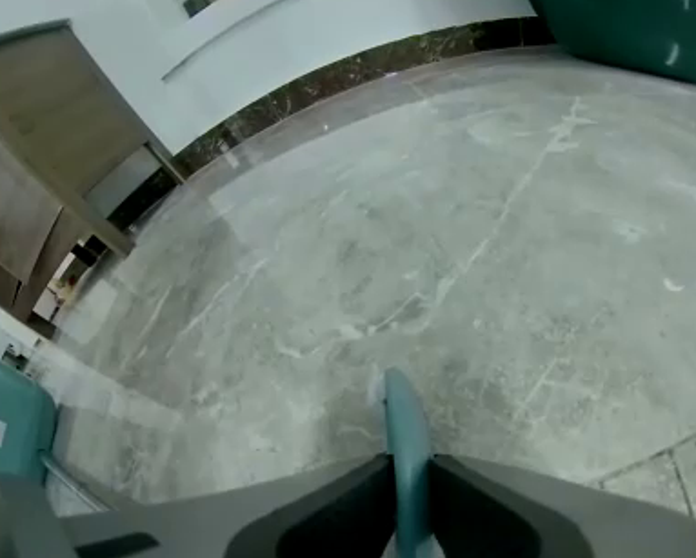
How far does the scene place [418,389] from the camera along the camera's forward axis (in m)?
0.127

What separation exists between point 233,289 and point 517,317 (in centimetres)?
24.8

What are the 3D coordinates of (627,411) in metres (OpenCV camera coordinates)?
(0.119, 0.054, 0.070)

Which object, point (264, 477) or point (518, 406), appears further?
point (264, 477)

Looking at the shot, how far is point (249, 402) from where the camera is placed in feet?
0.556

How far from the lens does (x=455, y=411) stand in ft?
0.362

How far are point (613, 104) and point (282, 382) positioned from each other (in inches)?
19.90

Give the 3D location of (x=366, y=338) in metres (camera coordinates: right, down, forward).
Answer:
(0.010, 0.035, 0.161)

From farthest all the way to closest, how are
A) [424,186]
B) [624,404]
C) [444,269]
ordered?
[424,186], [444,269], [624,404]

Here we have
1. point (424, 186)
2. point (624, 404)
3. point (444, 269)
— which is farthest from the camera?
point (424, 186)

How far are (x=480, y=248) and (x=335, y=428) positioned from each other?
0.470ft

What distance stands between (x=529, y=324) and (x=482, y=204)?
0.114m

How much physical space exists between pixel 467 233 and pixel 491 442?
13.9 cm

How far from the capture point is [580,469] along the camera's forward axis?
0.068 m

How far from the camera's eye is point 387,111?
0.472m

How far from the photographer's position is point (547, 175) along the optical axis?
19.1cm

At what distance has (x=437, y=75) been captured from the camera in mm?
595

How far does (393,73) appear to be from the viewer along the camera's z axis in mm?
783

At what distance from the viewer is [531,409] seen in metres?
0.094

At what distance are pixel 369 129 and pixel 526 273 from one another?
378 millimetres

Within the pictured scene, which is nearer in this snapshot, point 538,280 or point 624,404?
point 624,404

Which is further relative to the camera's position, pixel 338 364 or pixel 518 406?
pixel 338 364

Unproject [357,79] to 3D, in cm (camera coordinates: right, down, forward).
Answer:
(0.2, -63.4, 81.0)
